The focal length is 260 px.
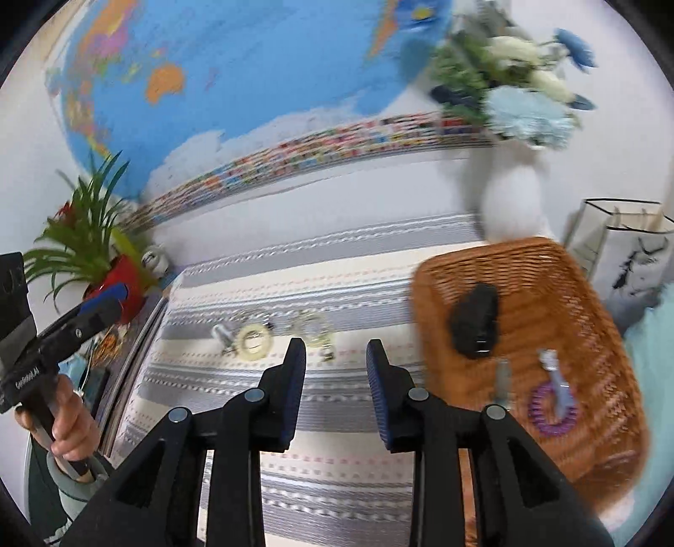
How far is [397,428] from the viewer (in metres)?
0.067

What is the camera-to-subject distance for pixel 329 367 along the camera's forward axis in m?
0.280

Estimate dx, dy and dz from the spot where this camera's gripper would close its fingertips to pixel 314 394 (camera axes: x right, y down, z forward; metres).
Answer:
(-0.025, 0.088, 0.133)

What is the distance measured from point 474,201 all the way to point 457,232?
69mm

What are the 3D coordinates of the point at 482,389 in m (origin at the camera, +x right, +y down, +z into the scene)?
(0.133, 0.099, 0.193)

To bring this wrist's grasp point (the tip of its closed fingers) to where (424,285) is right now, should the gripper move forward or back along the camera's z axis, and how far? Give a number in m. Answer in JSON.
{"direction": "forward", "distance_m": 0.108}

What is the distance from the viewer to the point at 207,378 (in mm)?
315

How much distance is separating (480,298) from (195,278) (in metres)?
0.504

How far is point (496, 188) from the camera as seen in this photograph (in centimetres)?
25.7

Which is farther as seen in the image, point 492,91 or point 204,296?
point 204,296

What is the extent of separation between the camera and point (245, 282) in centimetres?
42.8

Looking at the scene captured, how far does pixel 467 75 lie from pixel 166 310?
0.633 m

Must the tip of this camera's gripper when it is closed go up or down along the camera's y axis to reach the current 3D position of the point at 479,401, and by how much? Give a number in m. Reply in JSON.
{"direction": "down", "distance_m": 0.072}

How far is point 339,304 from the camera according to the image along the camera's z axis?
1.118 feet

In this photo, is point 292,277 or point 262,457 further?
point 292,277

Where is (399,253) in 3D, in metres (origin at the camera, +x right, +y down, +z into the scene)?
(0.092, -0.038, 0.366)

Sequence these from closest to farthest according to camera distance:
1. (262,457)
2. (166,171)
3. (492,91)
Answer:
(492,91)
(262,457)
(166,171)

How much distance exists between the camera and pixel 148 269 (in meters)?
0.512

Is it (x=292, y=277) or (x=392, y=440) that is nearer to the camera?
(x=392, y=440)

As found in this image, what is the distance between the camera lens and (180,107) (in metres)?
0.293

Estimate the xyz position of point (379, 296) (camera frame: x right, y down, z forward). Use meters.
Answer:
(0.056, 0.021, 0.329)

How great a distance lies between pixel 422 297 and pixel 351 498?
0.663 feet

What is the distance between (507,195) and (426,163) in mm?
136

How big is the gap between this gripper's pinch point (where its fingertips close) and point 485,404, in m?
0.159

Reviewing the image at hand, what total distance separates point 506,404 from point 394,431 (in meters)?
0.175

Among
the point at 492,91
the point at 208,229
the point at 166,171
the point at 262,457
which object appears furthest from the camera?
the point at 208,229

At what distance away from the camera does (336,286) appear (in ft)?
1.192
